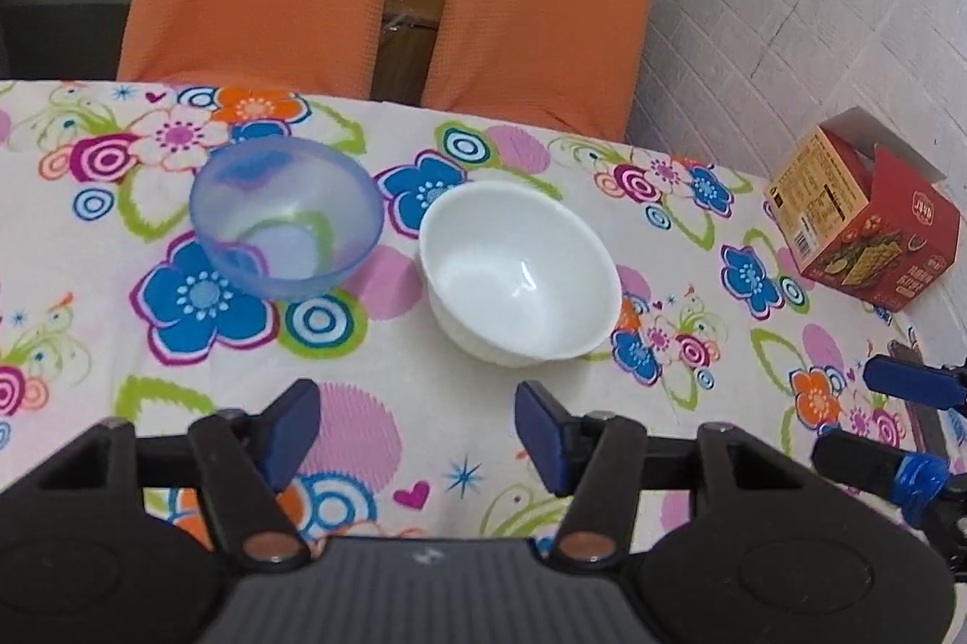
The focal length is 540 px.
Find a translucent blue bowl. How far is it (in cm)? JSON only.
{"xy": [285, 215], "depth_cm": 31.9}
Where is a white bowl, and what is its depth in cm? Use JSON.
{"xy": [522, 279], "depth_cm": 34.3}
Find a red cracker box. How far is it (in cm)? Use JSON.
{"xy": [866, 225], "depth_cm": 39.8}
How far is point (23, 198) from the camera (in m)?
0.26
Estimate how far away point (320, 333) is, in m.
0.28
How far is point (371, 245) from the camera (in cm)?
26.4
